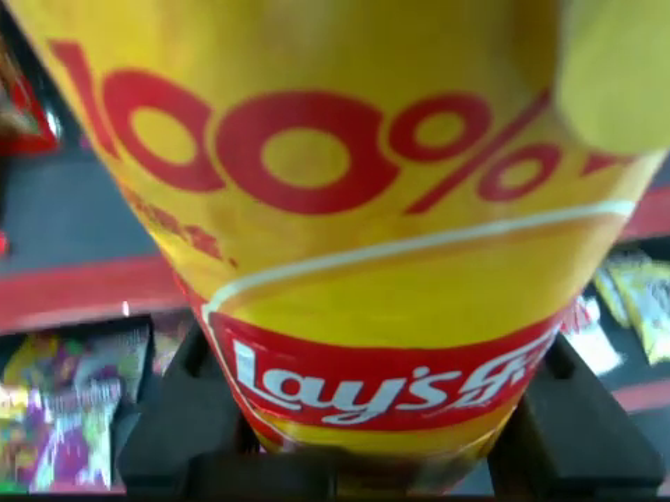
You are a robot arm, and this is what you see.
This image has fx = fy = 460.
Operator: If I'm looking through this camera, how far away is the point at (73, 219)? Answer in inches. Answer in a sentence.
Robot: It's about 14.0 in away.
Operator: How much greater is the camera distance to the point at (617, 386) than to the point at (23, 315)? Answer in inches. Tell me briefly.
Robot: Around 15.0 in, I think.
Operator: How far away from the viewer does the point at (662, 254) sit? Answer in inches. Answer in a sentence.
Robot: It's 34.9 in away.
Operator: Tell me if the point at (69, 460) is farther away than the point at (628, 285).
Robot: no
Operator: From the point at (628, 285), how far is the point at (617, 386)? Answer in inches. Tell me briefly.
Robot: Approximately 8.3 in.
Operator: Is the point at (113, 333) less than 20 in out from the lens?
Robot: no
